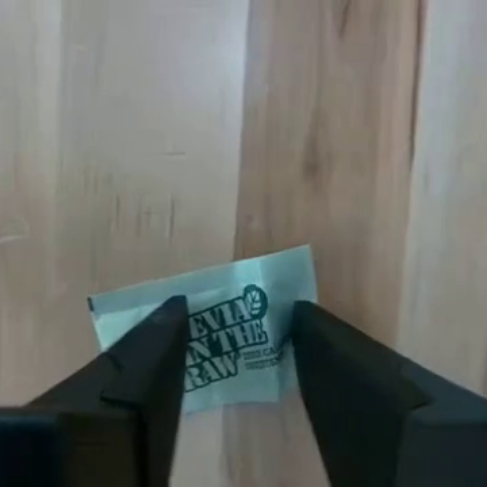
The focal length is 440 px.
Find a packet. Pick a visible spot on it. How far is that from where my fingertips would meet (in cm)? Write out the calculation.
Where the fingertips would meet: pixel (245, 323), depth ≈ 11.0 cm
Packet: pixel (211, 337), depth ≈ 11.1 cm
Forward = object depth - fingertip depth = 11.1 - 11.0 = 0.1 cm
Right of the fingertips ≈ -0.8 cm
Down from the fingertips ≈ 0.4 cm
Distance = sqrt(forward^2 + right^2 + down^2) = sqrt(0.1^2 + (-0.8)^2 + 0.4^2) = 0.9 cm
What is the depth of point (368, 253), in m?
0.114
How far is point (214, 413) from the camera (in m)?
0.116
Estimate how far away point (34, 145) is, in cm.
10.5
